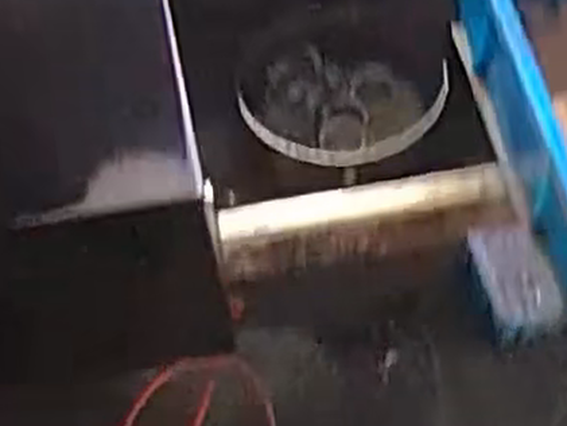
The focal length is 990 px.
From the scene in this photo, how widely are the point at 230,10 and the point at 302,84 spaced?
99 mm

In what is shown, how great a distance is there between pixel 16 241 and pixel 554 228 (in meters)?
0.42

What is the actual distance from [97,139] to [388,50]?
54.3 cm

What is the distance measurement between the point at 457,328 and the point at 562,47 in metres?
0.66

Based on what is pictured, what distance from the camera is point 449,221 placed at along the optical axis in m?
0.88

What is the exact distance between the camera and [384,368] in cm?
154.8

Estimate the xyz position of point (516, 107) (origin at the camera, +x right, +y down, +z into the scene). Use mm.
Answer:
(202, -91, 859)

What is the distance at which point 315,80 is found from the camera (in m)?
0.98

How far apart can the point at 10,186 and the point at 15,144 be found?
2.4 cm

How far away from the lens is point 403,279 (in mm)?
1518

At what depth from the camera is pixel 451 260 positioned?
1501 mm

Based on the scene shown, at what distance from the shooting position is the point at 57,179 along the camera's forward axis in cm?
53.9

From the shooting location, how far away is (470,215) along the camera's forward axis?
33.58 inches

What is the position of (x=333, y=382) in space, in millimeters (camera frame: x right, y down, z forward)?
(79, 269, 1559)

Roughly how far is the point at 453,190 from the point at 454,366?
0.74 m

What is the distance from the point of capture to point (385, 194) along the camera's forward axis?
2.778 ft

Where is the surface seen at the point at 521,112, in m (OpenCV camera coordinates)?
(0.207, -0.087, 0.859)

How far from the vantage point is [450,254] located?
4.902 ft
